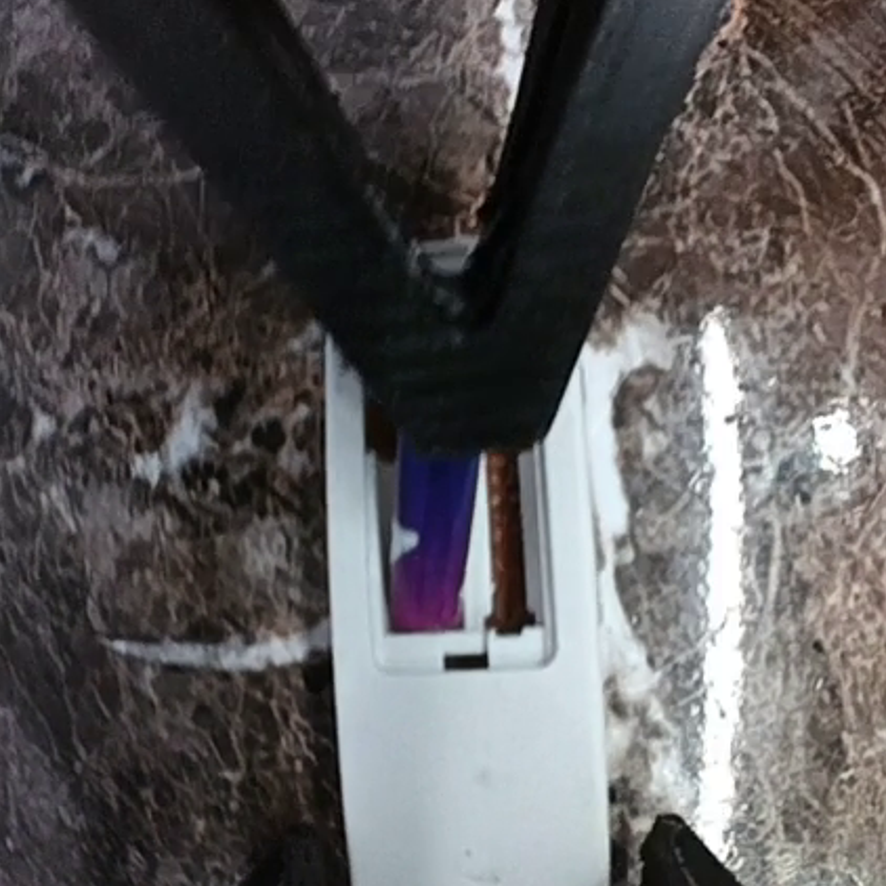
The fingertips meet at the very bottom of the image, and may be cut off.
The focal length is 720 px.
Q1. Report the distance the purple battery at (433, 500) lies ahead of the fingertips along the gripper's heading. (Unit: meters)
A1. Something like 0.014 meters.

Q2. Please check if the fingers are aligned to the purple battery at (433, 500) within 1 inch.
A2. No

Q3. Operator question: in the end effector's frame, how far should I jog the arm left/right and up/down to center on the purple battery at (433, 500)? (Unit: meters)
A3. Move 0.007 meters to the left and 0.049 meters up.

